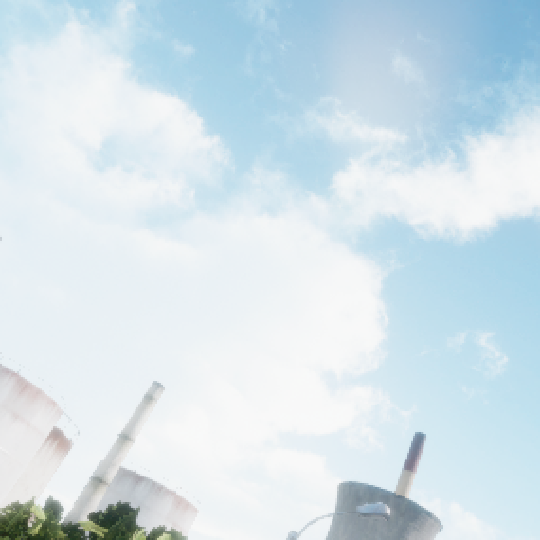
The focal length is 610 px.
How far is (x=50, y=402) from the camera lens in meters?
56.2

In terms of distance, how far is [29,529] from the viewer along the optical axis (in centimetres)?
2631

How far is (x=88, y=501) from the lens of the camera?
2386 inches

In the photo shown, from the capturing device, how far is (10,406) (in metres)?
53.1

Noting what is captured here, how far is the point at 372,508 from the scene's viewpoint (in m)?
15.5

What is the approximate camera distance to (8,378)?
53.4 meters
